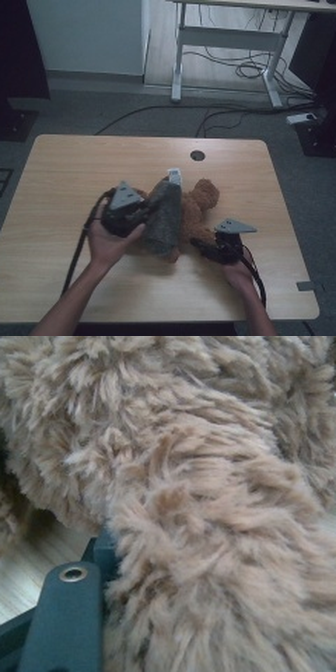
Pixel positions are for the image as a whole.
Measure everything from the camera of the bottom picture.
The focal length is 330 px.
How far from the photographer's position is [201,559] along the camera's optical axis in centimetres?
6.9

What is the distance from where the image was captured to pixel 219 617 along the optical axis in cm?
6.1

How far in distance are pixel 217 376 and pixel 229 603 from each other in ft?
0.185

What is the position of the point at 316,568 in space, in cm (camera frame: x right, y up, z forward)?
(2.9, -1.3, 6.5)

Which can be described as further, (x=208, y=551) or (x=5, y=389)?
(x=5, y=389)

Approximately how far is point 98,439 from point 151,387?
0.019m

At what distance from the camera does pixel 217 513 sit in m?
0.073

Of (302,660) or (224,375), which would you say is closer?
(302,660)

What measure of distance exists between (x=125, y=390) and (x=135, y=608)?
0.174 feet

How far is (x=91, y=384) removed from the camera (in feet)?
0.278

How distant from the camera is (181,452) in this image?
7.9cm

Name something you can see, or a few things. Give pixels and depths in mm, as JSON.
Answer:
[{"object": "thick brown limb", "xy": [228, 569], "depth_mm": 65}]

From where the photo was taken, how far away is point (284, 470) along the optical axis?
0.250ft

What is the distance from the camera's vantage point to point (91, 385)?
3.35 inches

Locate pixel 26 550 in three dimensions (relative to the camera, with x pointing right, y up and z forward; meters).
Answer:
(-0.072, -0.023, 0.170)

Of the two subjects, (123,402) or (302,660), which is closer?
(302,660)

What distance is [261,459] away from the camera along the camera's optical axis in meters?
0.078
